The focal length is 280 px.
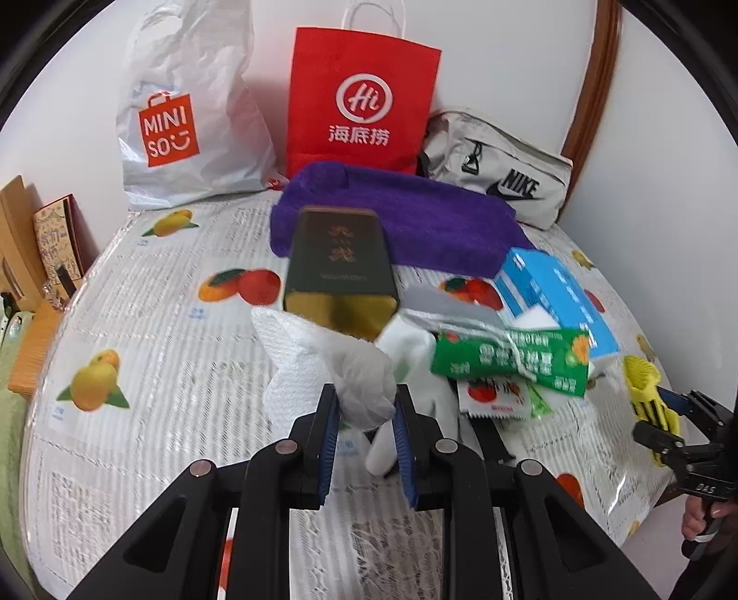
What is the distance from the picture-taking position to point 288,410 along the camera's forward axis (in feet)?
0.38

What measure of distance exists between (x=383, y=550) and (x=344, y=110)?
509 millimetres

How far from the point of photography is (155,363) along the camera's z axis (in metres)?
0.18

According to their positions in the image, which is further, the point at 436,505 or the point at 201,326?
the point at 201,326

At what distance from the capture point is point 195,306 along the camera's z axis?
9.01 inches

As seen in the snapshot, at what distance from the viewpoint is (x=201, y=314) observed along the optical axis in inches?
8.85

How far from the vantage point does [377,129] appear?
1.236ft

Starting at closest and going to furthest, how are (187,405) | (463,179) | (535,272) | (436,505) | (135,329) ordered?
(436,505), (187,405), (135,329), (535,272), (463,179)

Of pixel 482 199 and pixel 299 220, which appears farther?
pixel 482 199

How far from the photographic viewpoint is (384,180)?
1.394 ft

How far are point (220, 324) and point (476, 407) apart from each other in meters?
0.21

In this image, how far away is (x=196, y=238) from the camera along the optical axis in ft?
0.96

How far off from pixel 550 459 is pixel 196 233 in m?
0.45

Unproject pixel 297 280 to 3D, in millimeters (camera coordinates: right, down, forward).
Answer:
(-44, -27, 184)

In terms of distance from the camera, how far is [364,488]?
158mm

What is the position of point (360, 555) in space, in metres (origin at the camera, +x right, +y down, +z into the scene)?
(-0.003, 0.140, 0.127)

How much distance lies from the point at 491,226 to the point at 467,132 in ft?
0.59

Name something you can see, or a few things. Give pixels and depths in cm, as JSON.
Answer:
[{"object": "dark tin", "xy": [342, 273], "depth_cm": 19.3}, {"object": "purple towel", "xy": [406, 217], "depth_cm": 38.5}, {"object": "green packet", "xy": [512, 360], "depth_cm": 18.1}, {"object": "white glove", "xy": [365, 393], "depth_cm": 10.7}, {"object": "table", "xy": [152, 323], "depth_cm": 20.7}, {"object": "blue tissue pack", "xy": [558, 296], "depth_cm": 23.8}]
